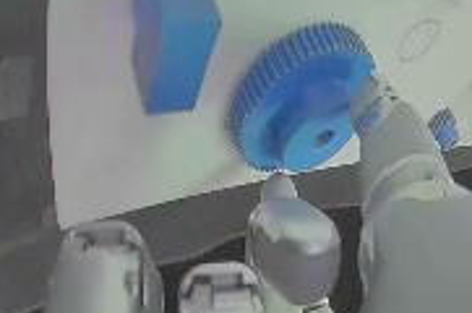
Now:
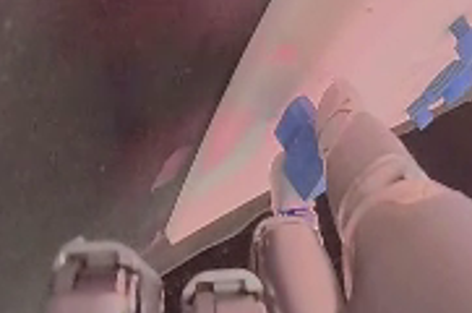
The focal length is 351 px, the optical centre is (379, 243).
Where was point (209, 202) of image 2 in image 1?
[112, 175]
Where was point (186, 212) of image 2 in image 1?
[72, 179]
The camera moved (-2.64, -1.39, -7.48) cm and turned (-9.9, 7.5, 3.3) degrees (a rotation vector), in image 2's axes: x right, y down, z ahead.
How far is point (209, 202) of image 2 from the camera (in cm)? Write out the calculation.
Same point in image 1: (112, 175)
Lens distortion: too large to triangulate
Depth by eye: about 16.1 cm
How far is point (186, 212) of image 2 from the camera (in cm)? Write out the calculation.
Same point in image 1: (72, 179)
Lens distortion: too large to triangulate
Depth by eye: about 14.8 cm
